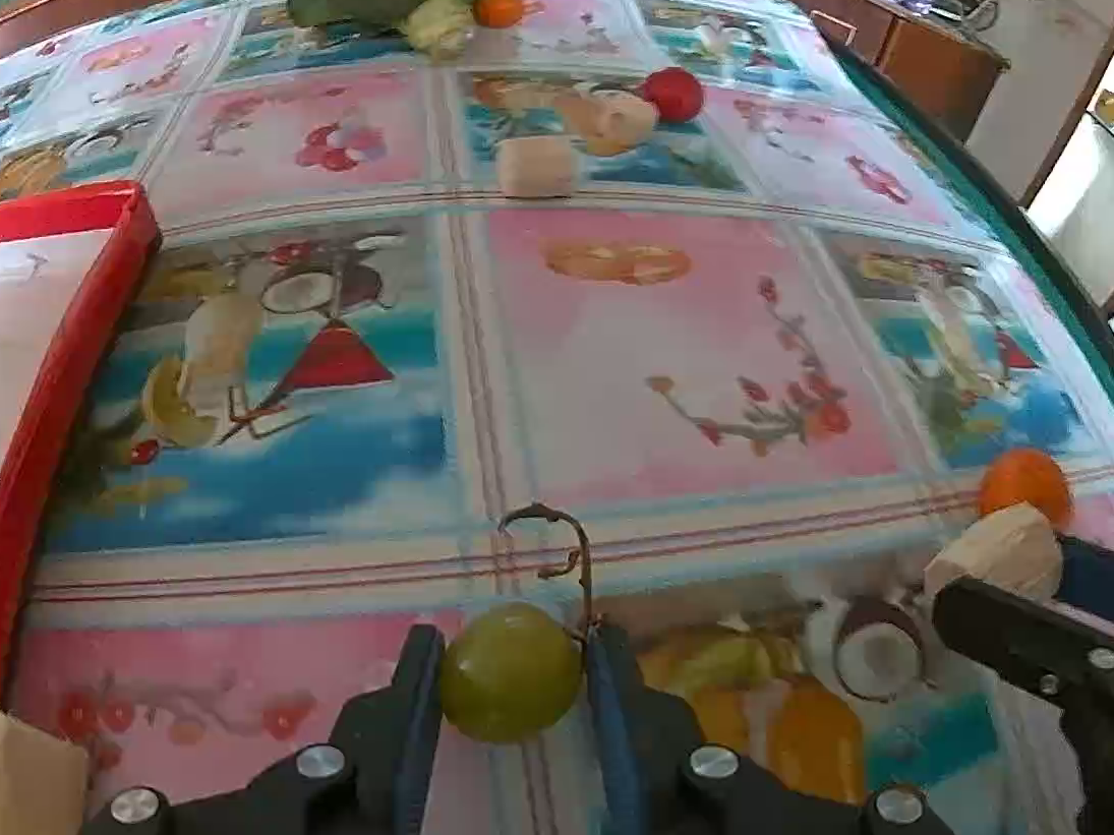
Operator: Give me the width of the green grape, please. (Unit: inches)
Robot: 1.0 inches
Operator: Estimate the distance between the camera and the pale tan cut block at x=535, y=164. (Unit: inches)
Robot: 8.1 inches
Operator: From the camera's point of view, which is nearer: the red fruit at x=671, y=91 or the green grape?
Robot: The green grape
